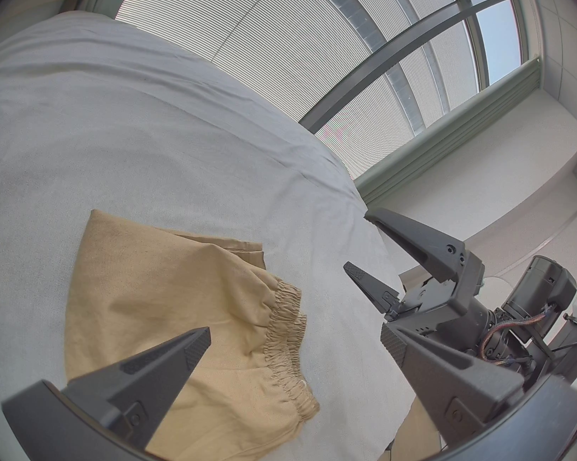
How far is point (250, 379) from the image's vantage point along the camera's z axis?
5.45 inches

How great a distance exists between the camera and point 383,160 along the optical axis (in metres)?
1.44

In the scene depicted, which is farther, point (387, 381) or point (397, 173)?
point (397, 173)

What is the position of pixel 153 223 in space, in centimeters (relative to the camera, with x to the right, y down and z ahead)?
(-16.1, -0.9, 18.9)

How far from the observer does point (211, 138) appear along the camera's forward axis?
0.35 metres

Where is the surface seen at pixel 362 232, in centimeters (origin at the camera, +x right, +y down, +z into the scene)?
(30.2, 0.6, 71.9)

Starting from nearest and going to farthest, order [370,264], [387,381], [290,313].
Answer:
[290,313] < [387,381] < [370,264]

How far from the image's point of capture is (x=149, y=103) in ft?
0.87

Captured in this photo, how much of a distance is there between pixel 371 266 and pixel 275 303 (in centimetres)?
51.6

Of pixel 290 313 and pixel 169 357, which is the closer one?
pixel 169 357

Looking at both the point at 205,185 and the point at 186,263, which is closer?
the point at 186,263

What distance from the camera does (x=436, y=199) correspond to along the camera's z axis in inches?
55.28

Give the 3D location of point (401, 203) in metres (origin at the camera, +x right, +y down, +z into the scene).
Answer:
(1.119, -0.274, 1.637)

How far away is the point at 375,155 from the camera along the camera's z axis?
1.42 m

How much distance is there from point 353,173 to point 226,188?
1.48 metres

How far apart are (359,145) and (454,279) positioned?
59.16 inches

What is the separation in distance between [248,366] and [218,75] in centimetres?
97.5

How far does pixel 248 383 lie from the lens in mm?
133

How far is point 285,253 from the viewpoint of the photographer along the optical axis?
0.32 metres

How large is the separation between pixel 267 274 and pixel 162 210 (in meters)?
0.16

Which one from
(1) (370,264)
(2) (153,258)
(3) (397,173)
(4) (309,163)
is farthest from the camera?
(3) (397,173)

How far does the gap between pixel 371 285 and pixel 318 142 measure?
3.712 ft

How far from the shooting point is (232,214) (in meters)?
0.28
